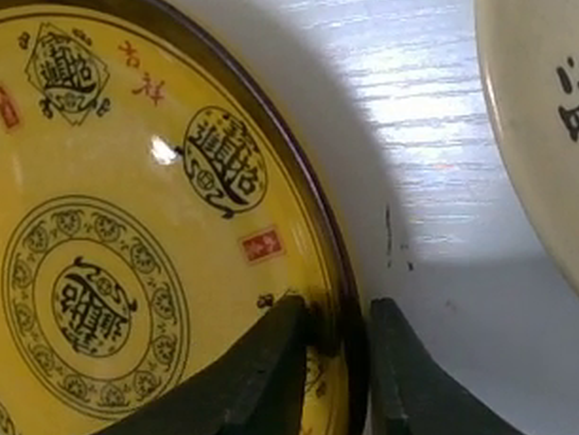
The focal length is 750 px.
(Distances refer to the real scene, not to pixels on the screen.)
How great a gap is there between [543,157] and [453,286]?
35 mm

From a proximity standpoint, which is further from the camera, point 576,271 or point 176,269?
point 176,269

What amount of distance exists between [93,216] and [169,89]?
0.037 m

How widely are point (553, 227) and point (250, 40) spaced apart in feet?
0.236

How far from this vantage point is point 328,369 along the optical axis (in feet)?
0.489

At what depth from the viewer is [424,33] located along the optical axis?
0.135 metres

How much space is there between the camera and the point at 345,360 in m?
0.145

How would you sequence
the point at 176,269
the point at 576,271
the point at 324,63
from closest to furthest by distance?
the point at 576,271 < the point at 324,63 < the point at 176,269

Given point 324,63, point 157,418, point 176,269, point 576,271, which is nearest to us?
point 157,418

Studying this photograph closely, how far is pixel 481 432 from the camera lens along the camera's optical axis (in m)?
0.079

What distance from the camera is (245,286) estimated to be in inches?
6.27

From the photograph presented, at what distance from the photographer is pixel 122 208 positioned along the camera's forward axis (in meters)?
0.169

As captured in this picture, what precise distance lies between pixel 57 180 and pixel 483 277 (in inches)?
3.88

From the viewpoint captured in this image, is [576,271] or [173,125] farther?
[173,125]

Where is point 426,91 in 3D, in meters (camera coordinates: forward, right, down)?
(0.136, 0.026, -0.023)

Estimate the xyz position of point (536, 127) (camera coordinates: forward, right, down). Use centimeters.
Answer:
(11.6, 4.0, -1.4)

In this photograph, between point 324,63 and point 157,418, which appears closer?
point 157,418

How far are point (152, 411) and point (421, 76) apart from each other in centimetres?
7.9

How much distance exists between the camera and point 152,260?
0.168m

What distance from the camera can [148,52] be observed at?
6.02 inches

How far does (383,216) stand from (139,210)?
0.183 ft

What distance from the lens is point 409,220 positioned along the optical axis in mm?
143

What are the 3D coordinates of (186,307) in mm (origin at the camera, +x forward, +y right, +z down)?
(167, -22, 20)
